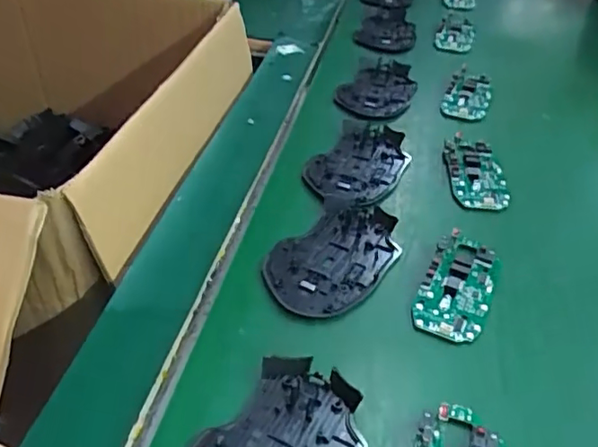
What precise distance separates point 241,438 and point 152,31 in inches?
15.97

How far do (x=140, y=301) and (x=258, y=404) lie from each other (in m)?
0.10

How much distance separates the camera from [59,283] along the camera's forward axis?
0.38 meters

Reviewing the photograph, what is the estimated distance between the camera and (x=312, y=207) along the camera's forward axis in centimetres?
44.5

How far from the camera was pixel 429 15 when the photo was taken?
2.211ft

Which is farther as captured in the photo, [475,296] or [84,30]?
[84,30]

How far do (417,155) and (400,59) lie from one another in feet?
0.50

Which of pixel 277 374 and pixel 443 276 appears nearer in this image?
pixel 277 374

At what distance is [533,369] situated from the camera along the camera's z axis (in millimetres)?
360

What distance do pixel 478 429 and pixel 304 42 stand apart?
0.43 metres

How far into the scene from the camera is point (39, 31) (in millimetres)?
604

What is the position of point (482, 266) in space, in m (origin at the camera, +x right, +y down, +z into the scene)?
(0.127, 0.029, 0.400)

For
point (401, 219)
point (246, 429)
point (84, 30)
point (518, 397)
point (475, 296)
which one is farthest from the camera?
point (84, 30)

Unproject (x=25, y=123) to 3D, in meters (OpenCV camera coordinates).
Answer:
(-0.303, -0.111, 0.642)

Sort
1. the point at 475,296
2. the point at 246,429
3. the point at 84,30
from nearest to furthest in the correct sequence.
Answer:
the point at 246,429 < the point at 475,296 < the point at 84,30

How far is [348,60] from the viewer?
0.60 metres

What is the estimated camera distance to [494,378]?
346 millimetres

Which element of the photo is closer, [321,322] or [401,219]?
[321,322]

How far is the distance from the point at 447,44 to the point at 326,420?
472mm

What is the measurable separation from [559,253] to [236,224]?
241 millimetres

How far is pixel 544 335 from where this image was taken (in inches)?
14.89

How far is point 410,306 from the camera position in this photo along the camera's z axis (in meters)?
0.37

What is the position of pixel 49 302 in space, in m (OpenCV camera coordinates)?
(-0.168, 0.053, 0.387)
